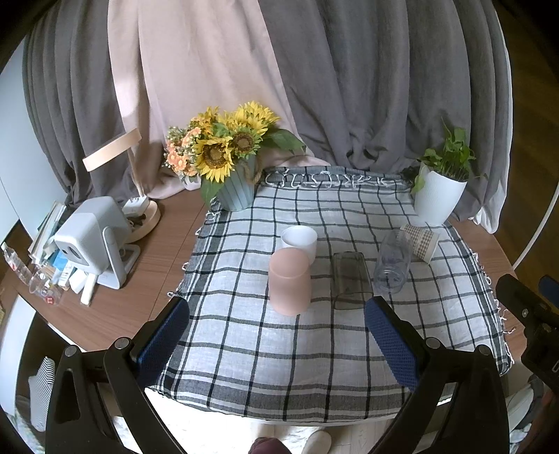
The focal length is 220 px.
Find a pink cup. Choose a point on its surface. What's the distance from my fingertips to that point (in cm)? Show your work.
Where the fingertips would meet: pixel (276, 293), depth ≈ 13.1 cm
Pink cup: pixel (288, 271), depth ≈ 29.0 cm
Forward = object depth − fingertip depth = 29.0 − 13.1 = 15.9 cm
Right of the fingertips ≈ 1.6 cm
Down from the fingertips ≈ 1.2 cm
Straight-line distance = √(forward² + right² + down²) = √(15.9² + 1.6² + 1.2²) = 16.0 cm
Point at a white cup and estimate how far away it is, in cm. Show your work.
Location: (301, 237)
Opposite edges: (284, 230), (316, 249)
Size in pixels = √((316 − 284)² + (249 − 230)²) = 37 px
Actual size ≈ 7.2 cm
Distance from the camera = focal length × actual size / size in pixels = 220 × 7.2 / 37 = 42.8 cm
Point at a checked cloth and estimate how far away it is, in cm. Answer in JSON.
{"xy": [241, 358], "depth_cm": 29.8}
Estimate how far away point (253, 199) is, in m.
0.59
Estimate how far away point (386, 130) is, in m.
0.45
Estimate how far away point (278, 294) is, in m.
0.31
